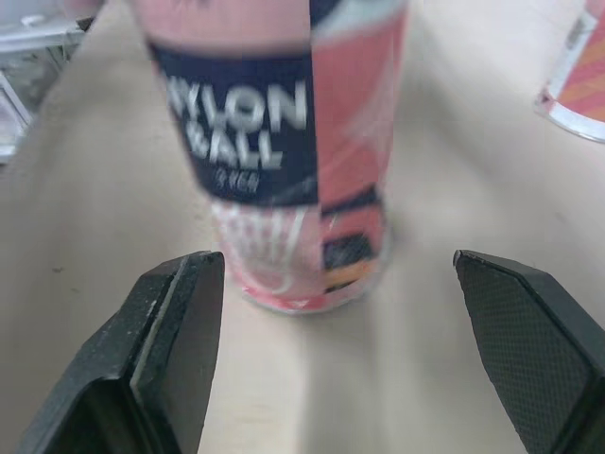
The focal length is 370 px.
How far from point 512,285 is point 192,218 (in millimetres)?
130

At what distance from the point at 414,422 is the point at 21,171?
218 mm

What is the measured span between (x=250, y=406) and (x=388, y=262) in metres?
0.072

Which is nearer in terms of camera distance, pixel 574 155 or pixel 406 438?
pixel 406 438

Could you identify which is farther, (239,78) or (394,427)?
(394,427)

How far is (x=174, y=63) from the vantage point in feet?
0.254

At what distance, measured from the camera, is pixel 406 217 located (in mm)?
161

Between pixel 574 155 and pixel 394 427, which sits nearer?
pixel 394 427

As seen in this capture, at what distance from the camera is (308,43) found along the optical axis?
0.071m

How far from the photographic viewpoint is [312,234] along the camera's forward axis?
10.5cm

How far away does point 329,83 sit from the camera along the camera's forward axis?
0.077 m

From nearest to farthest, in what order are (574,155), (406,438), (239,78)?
(239,78)
(406,438)
(574,155)

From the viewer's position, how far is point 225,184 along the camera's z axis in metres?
0.096

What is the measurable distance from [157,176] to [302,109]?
12.8 cm

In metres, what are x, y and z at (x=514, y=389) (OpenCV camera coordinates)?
(0.043, 0.034, 0.076)

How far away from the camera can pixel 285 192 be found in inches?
3.71

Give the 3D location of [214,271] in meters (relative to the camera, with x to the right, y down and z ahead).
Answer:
(-0.022, 0.011, 0.088)

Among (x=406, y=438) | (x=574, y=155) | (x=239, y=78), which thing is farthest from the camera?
(x=574, y=155)

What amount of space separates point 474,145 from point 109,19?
331mm

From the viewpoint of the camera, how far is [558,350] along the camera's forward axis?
0.206 ft

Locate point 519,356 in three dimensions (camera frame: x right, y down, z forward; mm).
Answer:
(42, 26, 73)

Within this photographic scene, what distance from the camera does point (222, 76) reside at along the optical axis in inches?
2.94
